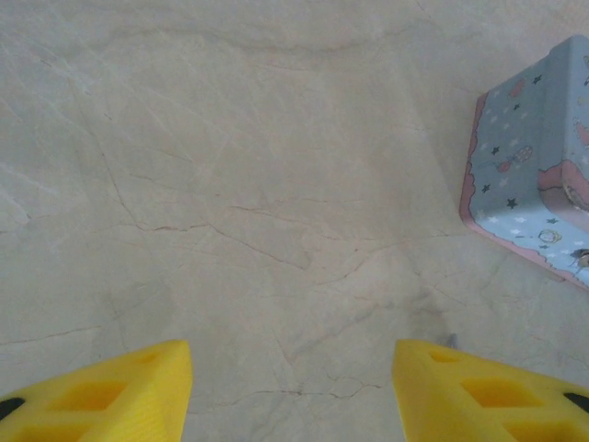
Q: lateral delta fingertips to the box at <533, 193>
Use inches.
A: 5.7 inches right, more or less.
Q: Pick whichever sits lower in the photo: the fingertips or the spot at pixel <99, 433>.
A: In the photo, the spot at pixel <99, 433> appears lower than the fingertips.
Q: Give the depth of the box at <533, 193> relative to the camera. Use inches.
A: That's 8.4 inches.
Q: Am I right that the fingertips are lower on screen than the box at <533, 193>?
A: Yes.
